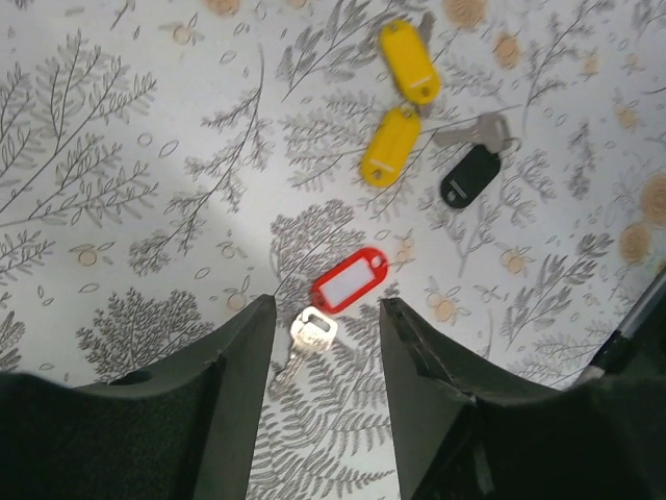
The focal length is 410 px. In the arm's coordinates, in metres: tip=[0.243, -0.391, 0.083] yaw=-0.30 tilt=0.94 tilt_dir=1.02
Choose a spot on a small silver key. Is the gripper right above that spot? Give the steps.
Small silver key: at (491, 132)
Spot straight below the gripper: (286, 293)
Gap right in the picture ≈ 0.127 m
Gap up in the picture ≈ 0.097 m
Picture right, in the arm's axes = (cos(yaw), sin(yaw)) = (cos(-0.30), sin(-0.30)) = (0.955, -0.296)
Picture up, in the arm's axes = (-sin(yaw), cos(yaw)) = (0.296, 0.955)
Move = gap right × picture right + gap up × picture up = 0.127 × (0.955, -0.296) + 0.097 × (0.296, 0.955) = (0.150, 0.055) m
New position = tip + move = (0.243, -0.391) + (0.150, 0.055) = (0.393, -0.336) m
Length of the move = √(0.150² + 0.055²) = 0.160 m
Lined up (within 0.02 m)? 0.160 ≥ 0.02, so no
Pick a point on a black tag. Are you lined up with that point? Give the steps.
Black tag: at (475, 172)
Spot straight below the gripper: (286, 293)
Gap right in the picture ≈ 0.113 m
Gap up in the picture ≈ 0.072 m
Picture right, in the arm's axes = (cos(yaw), sin(yaw)) = (cos(-0.30), sin(-0.30)) = (0.955, -0.296)
Picture up, in the arm's axes = (-sin(yaw), cos(yaw)) = (0.296, 0.955)
Move = gap right × picture right + gap up × picture up = 0.113 × (0.955, -0.296) + 0.072 × (0.296, 0.955) = (0.129, 0.035) m
New position = tip + move = (0.243, -0.391) + (0.129, 0.035) = (0.372, -0.356) m
Length of the move = √(0.129² + 0.035²) = 0.134 m
Lined up (within 0.02 m)? 0.134 ≥ 0.02, so no
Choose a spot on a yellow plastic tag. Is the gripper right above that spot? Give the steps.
Yellow plastic tag: at (387, 155)
Spot straight below the gripper: (286, 293)
Gap right in the picture ≈ 0.054 m
Gap up in the picture ≈ 0.075 m
Picture right, in the arm's axes = (cos(yaw), sin(yaw)) = (cos(-0.30), sin(-0.30)) = (0.955, -0.296)
Picture up, in the arm's axes = (-sin(yaw), cos(yaw)) = (0.296, 0.955)
Move = gap right × picture right + gap up × picture up = 0.054 × (0.955, -0.296) + 0.075 × (0.296, 0.955) = (0.074, 0.056) m
New position = tip + move = (0.243, -0.391) + (0.074, 0.056) = (0.317, -0.335) m
Length of the move = √(0.074² + 0.056²) = 0.093 m
Lined up (within 0.02 m)? 0.093 ≥ 0.02, so no
